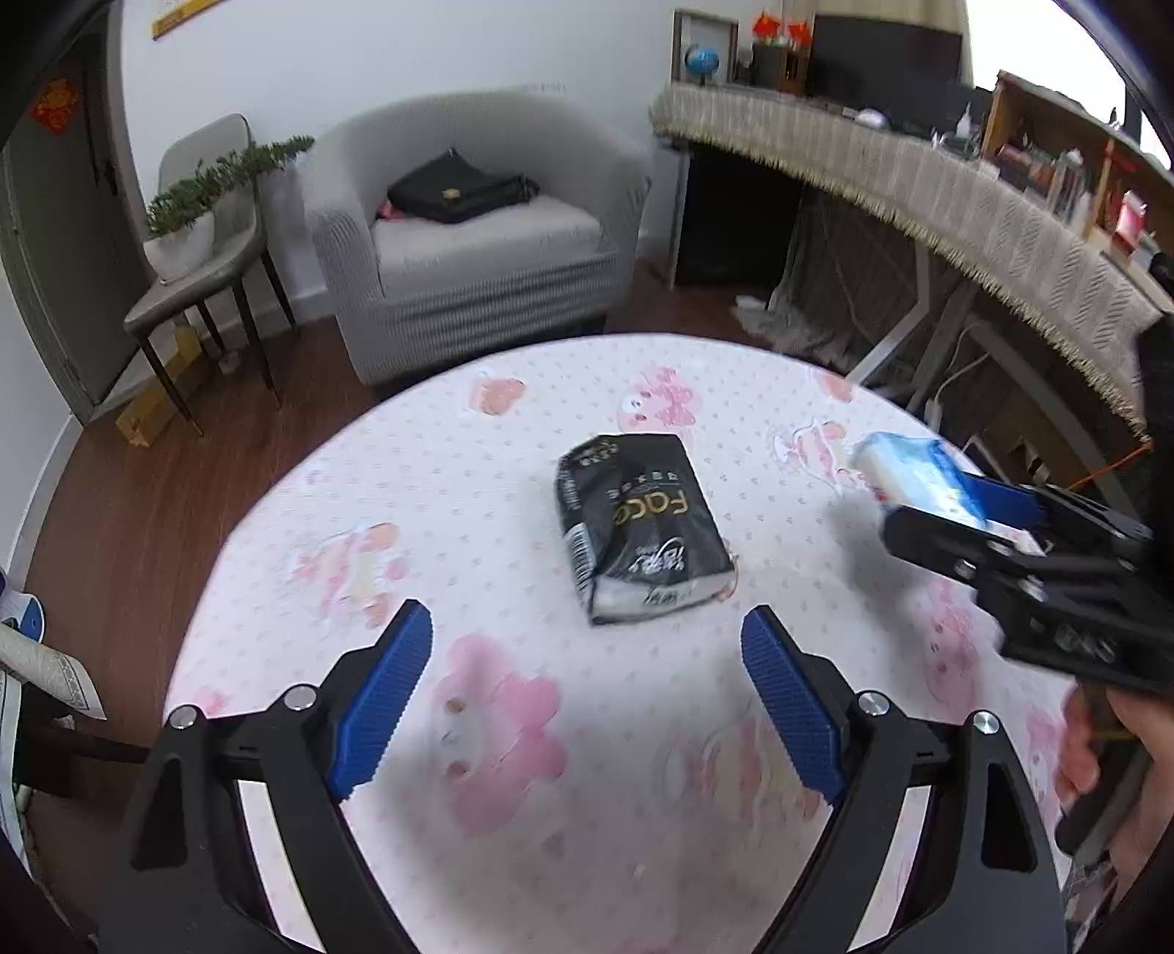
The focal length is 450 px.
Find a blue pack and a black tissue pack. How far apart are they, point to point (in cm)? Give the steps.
Blue pack: at (918, 478), depth: about 13.8 cm
Black tissue pack: at (636, 540), depth: about 16.0 cm
Difference across the image: about 11.1 cm
Depth difference = 16.0 - 13.8 = 2.2 cm
Total distance = sqrt(difference across the image^2 + depth difference^2) = sqrt(11.1^2 + 2.2^2) = 11.3 cm
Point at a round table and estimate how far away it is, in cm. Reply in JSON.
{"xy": [514, 845], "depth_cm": 11.0}
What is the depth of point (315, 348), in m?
1.17
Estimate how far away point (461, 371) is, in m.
0.25
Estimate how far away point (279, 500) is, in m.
0.19
